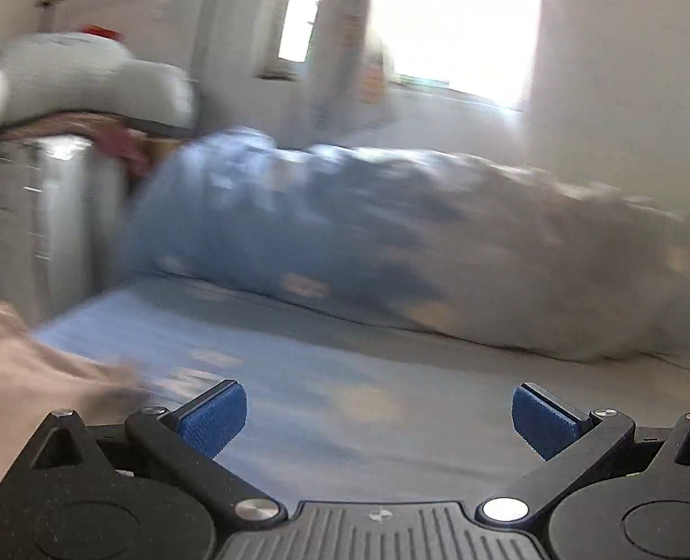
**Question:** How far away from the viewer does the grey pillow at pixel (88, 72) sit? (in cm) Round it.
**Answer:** 78 cm.

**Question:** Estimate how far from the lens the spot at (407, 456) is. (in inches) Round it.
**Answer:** About 17 in from the camera.

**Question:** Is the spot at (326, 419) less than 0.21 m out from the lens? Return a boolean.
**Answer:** False

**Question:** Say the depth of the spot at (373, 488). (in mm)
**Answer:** Roughly 373 mm from the viewpoint.

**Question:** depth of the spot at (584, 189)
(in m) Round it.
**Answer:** The camera is 0.68 m from the spot at (584, 189).

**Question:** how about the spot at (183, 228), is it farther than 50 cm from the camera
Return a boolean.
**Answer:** True

